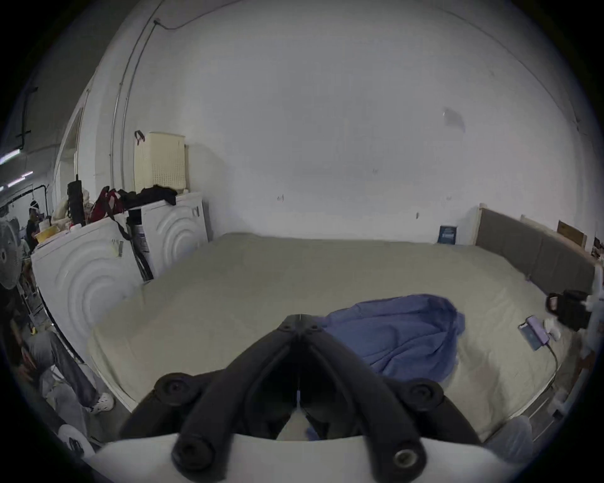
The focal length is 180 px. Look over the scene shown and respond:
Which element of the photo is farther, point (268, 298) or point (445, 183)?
point (445, 183)

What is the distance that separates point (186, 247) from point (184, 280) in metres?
0.465

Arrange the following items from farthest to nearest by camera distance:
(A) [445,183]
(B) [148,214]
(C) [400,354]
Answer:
(A) [445,183]
(B) [148,214]
(C) [400,354]

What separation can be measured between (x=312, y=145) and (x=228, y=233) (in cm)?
88.3

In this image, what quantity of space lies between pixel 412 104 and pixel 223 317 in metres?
1.590

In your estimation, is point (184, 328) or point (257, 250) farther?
point (257, 250)

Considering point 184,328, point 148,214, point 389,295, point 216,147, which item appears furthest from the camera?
point 216,147

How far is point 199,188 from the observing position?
4.185ft

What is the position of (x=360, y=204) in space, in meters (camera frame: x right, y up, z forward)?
(0.385, 0.250, 1.136)

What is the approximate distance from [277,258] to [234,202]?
676 millimetres

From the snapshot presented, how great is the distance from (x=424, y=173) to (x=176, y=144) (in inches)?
71.47

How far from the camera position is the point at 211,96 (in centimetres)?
99.7

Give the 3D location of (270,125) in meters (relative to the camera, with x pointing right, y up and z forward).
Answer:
(-0.219, 0.801, 1.049)

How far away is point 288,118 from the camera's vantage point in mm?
1017

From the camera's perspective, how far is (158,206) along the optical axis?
2.514 ft

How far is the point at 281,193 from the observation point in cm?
119.6

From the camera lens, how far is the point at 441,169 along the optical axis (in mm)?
945

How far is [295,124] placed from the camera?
1.026 meters

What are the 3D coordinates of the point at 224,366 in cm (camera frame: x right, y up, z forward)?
(-18.1, -29.1, 32.6)

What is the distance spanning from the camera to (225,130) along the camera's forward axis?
3.589ft

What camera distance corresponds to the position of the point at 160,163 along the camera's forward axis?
0.901 meters

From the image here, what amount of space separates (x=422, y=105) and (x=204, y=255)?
1729 millimetres

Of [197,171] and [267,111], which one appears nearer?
[267,111]
